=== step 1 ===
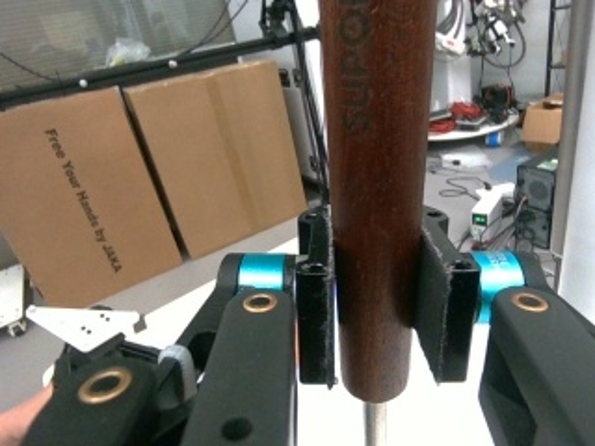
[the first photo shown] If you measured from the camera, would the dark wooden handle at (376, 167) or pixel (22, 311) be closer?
The dark wooden handle at (376, 167)
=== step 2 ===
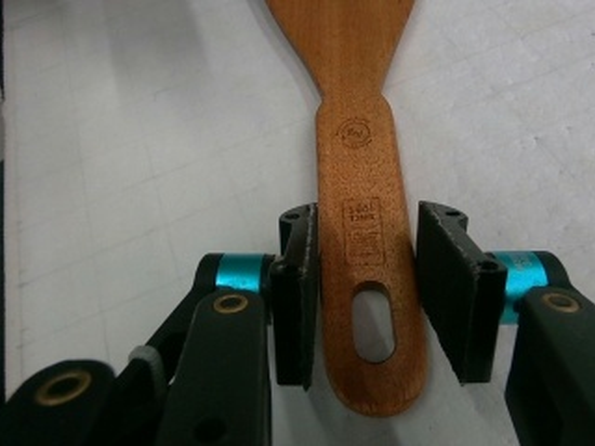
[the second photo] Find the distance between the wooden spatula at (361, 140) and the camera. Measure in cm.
11 centimeters
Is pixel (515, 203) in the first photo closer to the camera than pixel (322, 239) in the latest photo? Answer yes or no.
No
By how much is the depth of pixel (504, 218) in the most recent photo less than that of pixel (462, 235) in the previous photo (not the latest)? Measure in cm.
184 centimeters
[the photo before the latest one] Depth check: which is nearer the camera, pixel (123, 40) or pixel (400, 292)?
Pixel (400, 292)
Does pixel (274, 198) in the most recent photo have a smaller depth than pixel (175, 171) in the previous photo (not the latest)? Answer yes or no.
Yes
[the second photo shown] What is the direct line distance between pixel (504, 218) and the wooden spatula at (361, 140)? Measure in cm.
5 centimeters
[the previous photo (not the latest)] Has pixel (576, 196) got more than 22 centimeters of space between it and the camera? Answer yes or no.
No
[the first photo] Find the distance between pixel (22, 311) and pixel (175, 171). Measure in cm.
96 centimeters
